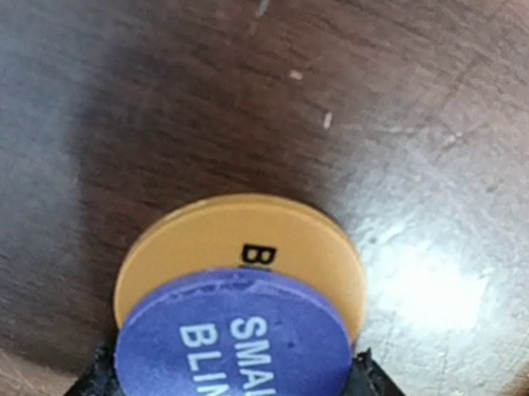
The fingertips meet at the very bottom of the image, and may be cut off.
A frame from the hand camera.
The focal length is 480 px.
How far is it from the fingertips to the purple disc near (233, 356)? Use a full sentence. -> The gap from the gripper tips to the purple disc near (233, 356) is around 19 millimeters.
